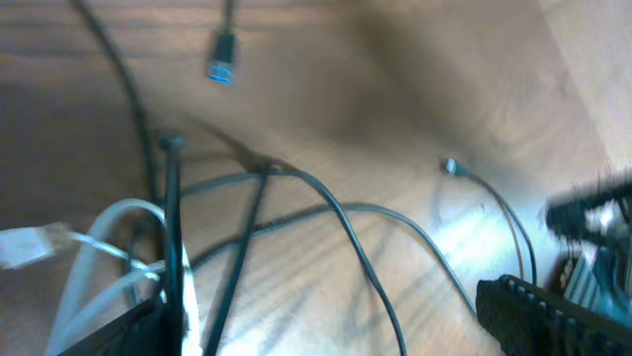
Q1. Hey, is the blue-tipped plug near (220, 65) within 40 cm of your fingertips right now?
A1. yes

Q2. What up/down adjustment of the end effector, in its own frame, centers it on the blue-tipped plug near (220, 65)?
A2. 4.5 cm up

